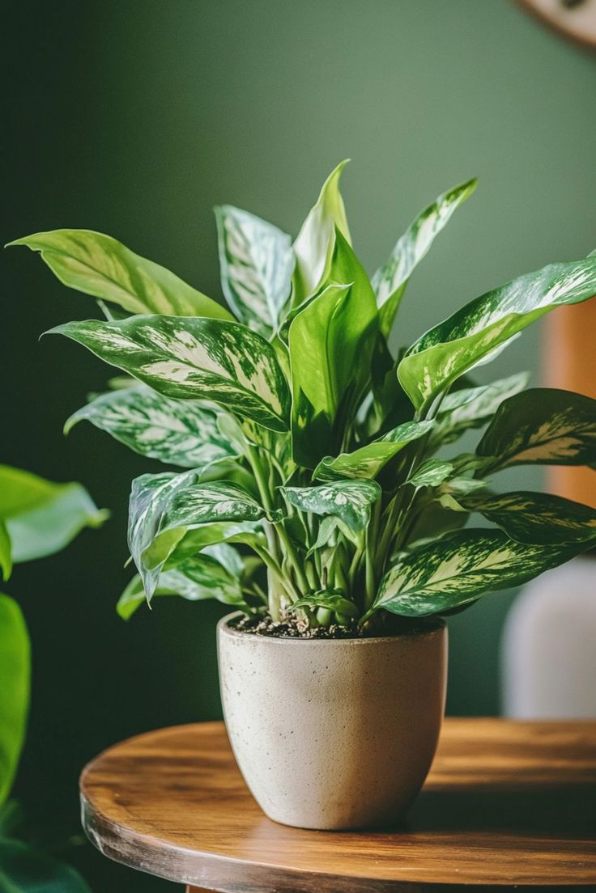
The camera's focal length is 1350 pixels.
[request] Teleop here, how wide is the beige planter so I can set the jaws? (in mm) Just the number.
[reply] 146
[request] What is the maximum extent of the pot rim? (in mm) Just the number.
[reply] 161
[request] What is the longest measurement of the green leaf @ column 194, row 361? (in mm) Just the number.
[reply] 156
